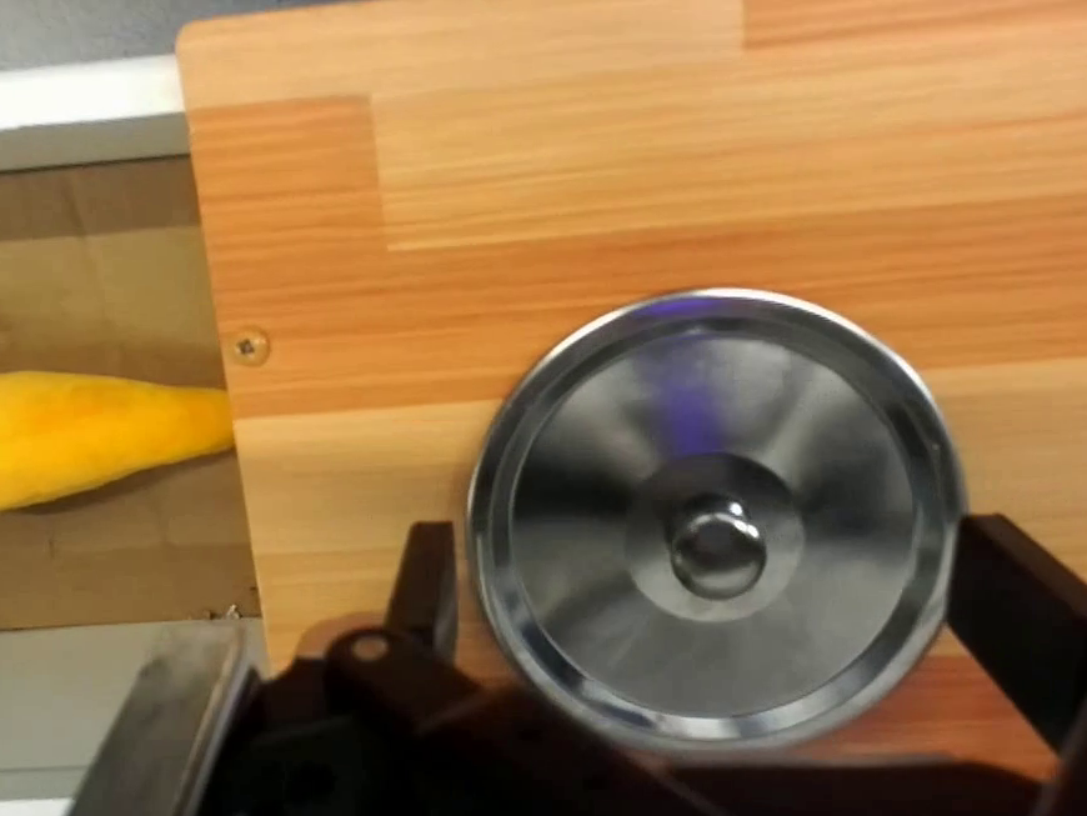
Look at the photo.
estimated width of the round metal lid at pixel column 716, row 491 - 99 millimetres.
